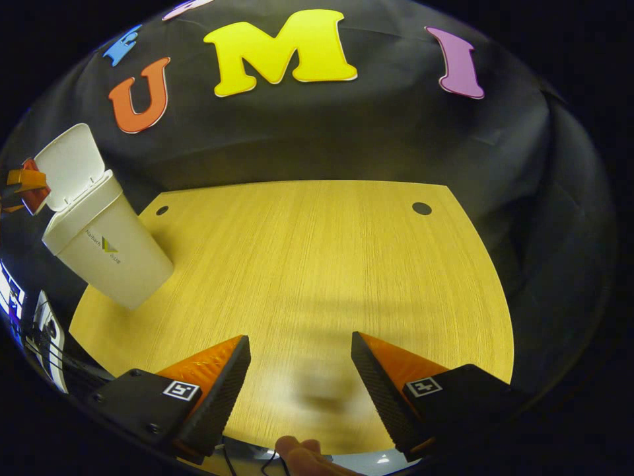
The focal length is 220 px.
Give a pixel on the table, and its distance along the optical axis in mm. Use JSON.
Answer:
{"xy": [312, 264], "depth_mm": 403}

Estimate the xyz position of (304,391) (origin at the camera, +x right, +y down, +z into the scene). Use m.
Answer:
(-0.013, 0.249, 0.228)

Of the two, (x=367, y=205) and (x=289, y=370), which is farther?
(x=367, y=205)

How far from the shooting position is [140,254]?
0.310 metres

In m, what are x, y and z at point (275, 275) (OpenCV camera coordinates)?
(-0.079, 0.080, 0.388)

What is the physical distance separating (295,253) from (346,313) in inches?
6.76

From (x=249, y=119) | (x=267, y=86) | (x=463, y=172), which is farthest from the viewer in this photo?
(x=463, y=172)

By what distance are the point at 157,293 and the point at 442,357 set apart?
574mm

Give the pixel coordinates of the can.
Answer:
(34, 188)

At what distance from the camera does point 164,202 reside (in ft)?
2.095

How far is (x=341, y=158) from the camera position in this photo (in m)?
0.550

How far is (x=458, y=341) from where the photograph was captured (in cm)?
25.7

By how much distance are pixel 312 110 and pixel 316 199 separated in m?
0.269

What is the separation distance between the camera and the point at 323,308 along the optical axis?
33.3cm

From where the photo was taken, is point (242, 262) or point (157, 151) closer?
point (242, 262)

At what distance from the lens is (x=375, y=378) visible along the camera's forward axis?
0.091m

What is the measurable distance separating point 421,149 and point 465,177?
19.2 centimetres

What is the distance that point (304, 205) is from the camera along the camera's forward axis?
1.791 ft

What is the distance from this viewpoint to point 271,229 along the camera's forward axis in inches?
19.01
